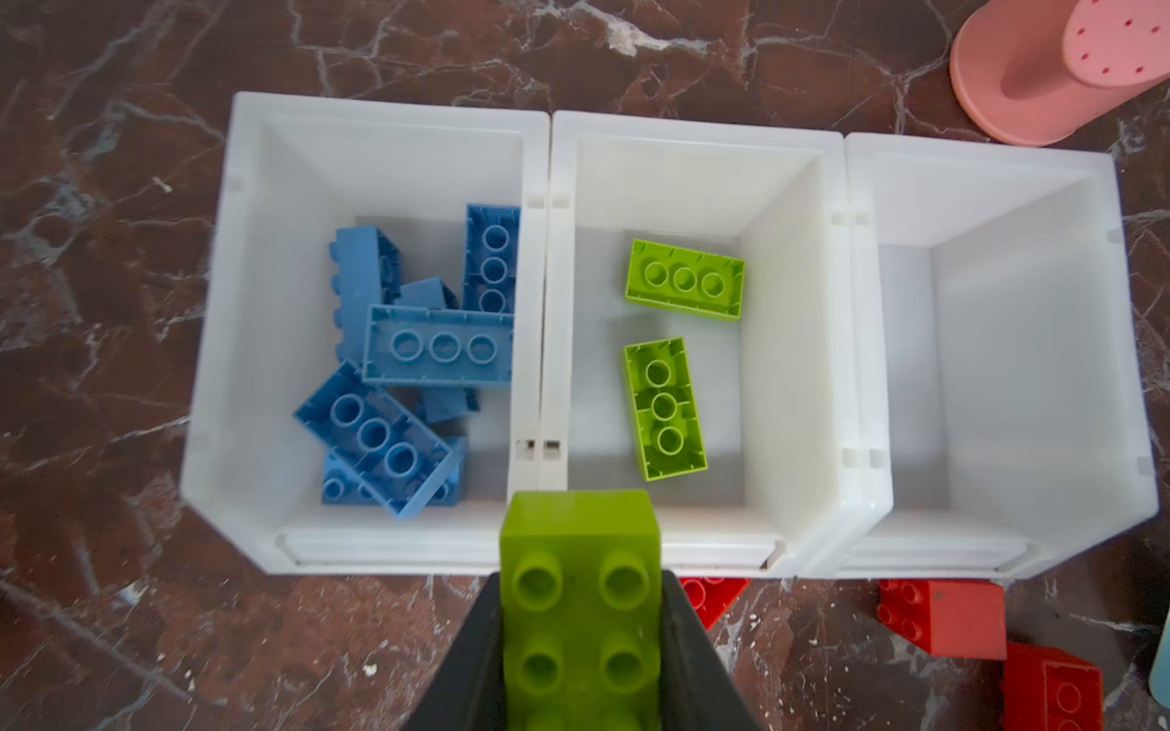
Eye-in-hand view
> Would a robot that picked up the blue lego @ x=367, y=280 and carried it to the lime green lego @ x=579, y=541 need to move it farther from the camera or closer to the camera?
(A) farther
(B) closer
B
> The lime green lego @ x=579, y=541 is the target. Does the lime green studded plastic brick @ x=684, y=280 need to go farther from the camera or closer to it to reach it? Select one.
(A) closer
(B) farther
A
> Toward the lime green lego @ x=579, y=541: must the blue lego @ x=367, y=280 shift left or right in the frame?
(A) right
(B) left
A
> If the robot picked up the blue lego @ x=367, y=280, which horizontal direction would it need to carry it to reach the lime green studded plastic brick @ x=684, y=280?
(A) right
(B) left
A
> is the lime green lego @ x=579, y=541 down or up from the blue lego @ x=367, y=280 in the photo? select one
(A) up
(B) down
B
> Which direction in the image, down or up, should the lime green studded plastic brick @ x=684, y=280 be moved toward the lime green lego @ x=579, y=541?
(A) down
(B) up
A
